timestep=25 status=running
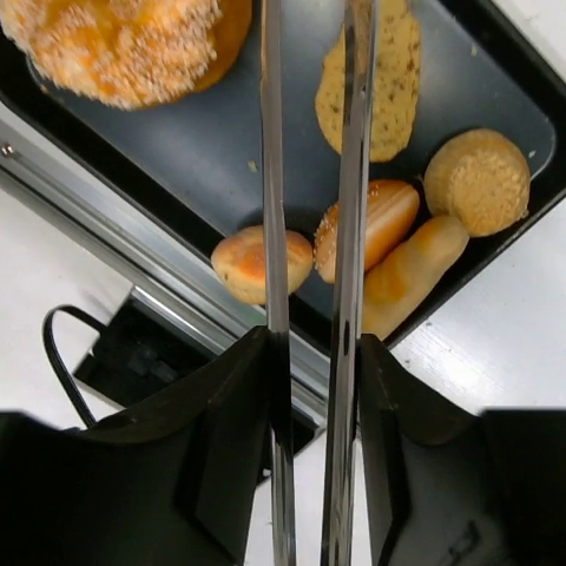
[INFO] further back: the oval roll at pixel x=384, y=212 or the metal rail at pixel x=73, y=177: The metal rail.
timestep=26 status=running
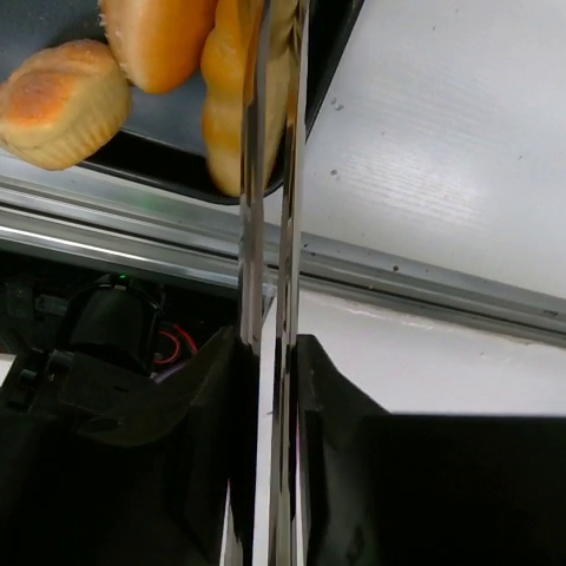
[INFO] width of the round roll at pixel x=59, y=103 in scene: 6 centimeters.
